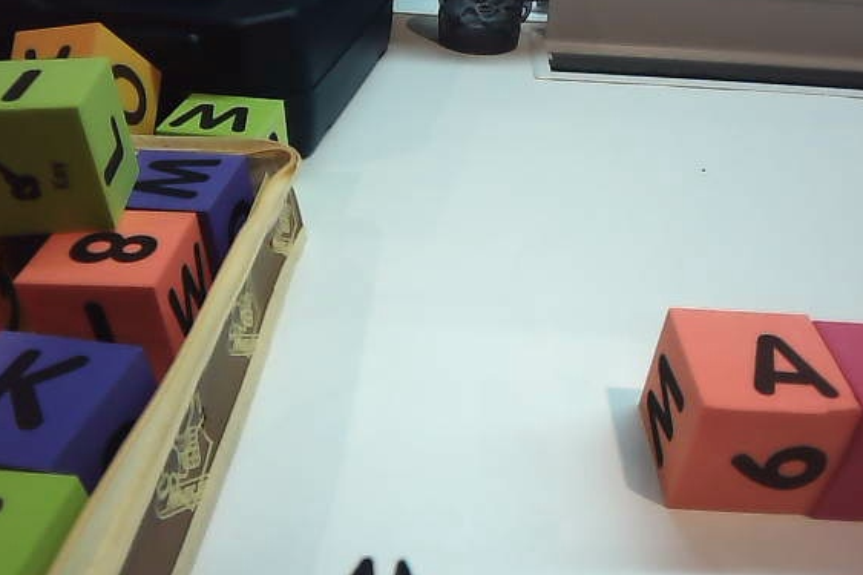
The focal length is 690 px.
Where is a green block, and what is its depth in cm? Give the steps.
Location: (43, 146)
Edge pixels: (37, 60), (46, 233)
Size in pixels = sqrt((46 - 37)^2 + (233 - 60)^2) = 173 px
Real size ≈ 6.8 cm
Depth = focal length * real size / size in pixels = 690 * 6.8 / 173 = 27.1 cm
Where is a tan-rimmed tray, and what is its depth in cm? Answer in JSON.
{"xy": [207, 399], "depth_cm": 24.7}
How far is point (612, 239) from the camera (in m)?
0.395
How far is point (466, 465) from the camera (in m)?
0.264
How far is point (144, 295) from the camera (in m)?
0.254
